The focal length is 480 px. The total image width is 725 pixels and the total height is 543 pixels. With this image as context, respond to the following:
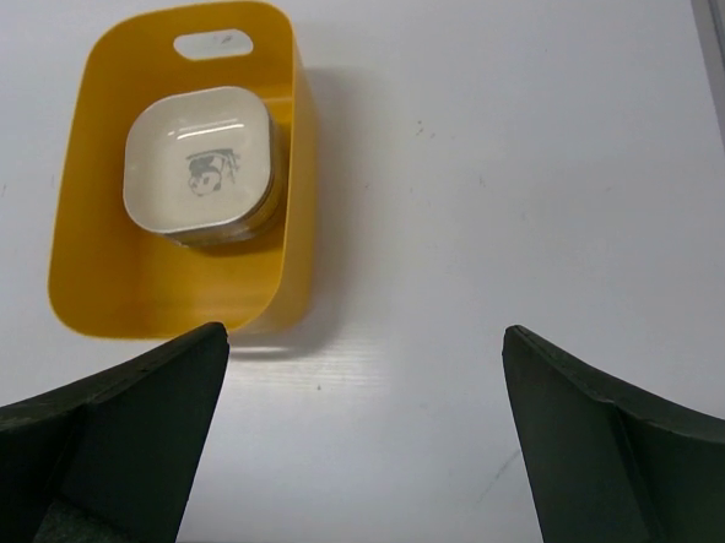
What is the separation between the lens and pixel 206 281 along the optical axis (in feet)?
1.654

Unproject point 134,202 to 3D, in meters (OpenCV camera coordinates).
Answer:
(-0.213, -0.064, 0.457)

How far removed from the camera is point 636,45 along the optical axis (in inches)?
19.43

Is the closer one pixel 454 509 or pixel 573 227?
pixel 454 509

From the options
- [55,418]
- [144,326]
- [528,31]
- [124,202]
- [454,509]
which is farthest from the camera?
[528,31]

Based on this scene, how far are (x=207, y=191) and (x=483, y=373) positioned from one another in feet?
1.022

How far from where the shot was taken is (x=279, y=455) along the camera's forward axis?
0.449 metres

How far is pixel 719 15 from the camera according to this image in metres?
0.503

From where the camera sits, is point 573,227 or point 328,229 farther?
point 328,229

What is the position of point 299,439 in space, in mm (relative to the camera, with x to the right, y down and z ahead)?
(-58, 157, 449)

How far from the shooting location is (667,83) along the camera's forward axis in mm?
476

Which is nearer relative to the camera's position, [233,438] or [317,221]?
[233,438]

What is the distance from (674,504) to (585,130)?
0.489 metres

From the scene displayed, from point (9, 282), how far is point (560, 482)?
62.8 cm

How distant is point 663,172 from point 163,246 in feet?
1.682

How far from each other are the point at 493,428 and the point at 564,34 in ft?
1.375

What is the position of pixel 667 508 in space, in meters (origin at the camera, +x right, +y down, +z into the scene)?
(0.041, 0.032, 0.062)

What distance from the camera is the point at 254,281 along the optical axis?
0.495m

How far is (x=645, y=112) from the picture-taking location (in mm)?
472

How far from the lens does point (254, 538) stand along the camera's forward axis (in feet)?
1.423

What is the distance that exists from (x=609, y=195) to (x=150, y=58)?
48.1 cm

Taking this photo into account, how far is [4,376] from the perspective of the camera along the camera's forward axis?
52.0 centimetres

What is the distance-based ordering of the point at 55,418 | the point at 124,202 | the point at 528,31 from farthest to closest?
the point at 528,31 > the point at 124,202 > the point at 55,418
